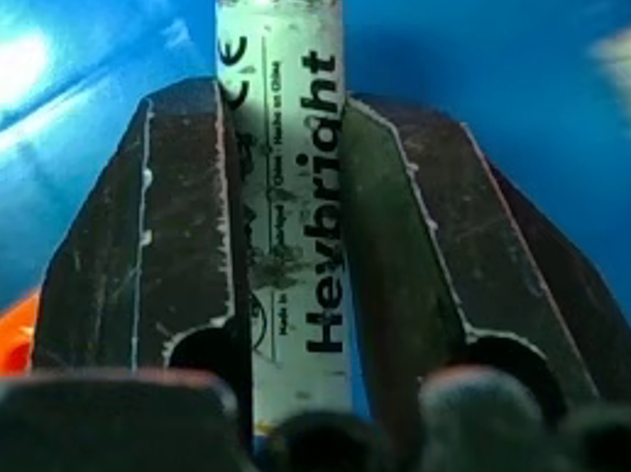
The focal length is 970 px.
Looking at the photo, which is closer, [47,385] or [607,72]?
[47,385]

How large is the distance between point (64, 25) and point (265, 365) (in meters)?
0.056

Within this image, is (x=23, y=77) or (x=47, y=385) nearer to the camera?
(x=47, y=385)

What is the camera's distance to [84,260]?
0.240 ft

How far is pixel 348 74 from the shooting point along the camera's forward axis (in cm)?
12.7

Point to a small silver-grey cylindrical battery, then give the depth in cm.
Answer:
[280, 187], 11.3 cm

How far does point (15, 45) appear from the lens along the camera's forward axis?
0.132m

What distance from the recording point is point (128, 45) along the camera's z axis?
0.428 feet

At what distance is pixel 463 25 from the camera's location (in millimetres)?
126

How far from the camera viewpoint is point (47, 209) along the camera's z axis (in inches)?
5.18

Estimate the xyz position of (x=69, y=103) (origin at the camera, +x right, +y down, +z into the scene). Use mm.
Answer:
(-34, -18, 131)

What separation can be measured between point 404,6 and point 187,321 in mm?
73

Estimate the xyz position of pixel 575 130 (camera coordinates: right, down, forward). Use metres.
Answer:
(0.033, -0.014, 0.125)

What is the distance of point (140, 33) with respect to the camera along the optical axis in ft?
0.427

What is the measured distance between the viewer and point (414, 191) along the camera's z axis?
0.084 meters

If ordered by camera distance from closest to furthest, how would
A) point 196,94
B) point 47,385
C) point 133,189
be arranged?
point 47,385, point 133,189, point 196,94

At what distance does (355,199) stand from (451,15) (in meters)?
0.032
